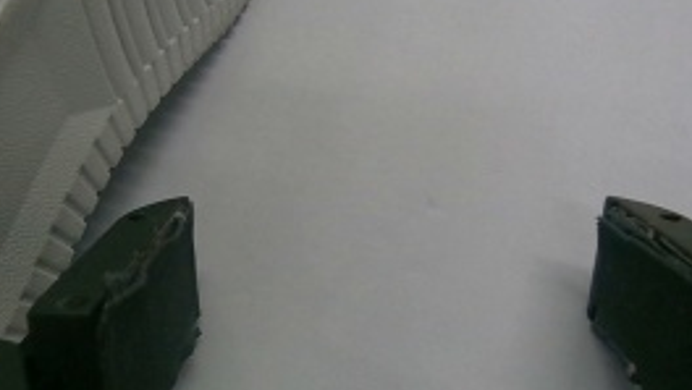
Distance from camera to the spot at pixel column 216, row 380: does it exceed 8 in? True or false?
False.
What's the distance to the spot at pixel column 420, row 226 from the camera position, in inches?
4.6
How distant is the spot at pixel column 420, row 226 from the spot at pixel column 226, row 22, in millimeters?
70
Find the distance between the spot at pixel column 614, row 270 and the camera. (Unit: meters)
0.084
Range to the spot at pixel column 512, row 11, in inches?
6.0
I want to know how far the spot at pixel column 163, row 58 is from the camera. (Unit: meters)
0.114
